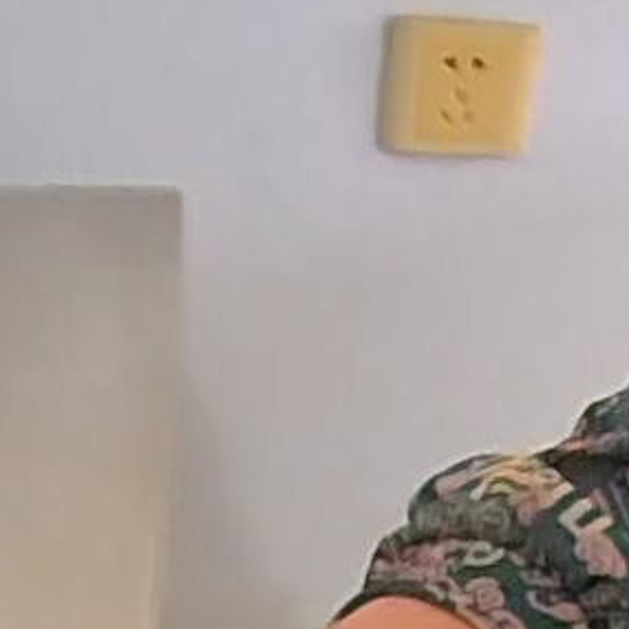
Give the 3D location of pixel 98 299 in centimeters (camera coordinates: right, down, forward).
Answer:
(-7.5, -0.6, 48.7)

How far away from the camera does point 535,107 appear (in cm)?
80.6

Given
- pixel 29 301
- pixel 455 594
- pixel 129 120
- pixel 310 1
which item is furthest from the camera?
pixel 129 120

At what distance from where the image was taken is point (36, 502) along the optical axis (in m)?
0.41

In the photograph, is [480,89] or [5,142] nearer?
[480,89]

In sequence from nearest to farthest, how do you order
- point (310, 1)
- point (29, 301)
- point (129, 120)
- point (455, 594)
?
point (455, 594) → point (29, 301) → point (310, 1) → point (129, 120)

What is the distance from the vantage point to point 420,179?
0.83m

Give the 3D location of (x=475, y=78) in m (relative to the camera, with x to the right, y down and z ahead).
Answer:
(0.093, -0.138, 0.789)

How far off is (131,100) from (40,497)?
513 mm

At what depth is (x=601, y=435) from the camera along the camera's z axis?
13.61 inches

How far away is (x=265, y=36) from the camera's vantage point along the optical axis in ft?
2.62

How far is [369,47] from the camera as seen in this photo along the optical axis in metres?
0.83

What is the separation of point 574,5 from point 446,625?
538mm

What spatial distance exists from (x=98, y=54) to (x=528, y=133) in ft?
0.86

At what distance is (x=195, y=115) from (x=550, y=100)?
0.799 ft

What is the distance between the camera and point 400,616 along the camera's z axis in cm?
30.0

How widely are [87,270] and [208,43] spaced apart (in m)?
0.35

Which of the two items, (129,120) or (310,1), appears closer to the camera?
(310,1)

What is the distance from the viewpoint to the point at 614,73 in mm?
793

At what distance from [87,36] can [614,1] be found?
311 mm

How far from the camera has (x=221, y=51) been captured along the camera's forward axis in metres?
0.82

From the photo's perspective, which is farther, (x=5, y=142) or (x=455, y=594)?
(x=5, y=142)

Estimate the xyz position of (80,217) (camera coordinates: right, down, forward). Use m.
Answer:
(-0.086, -0.036, 0.521)
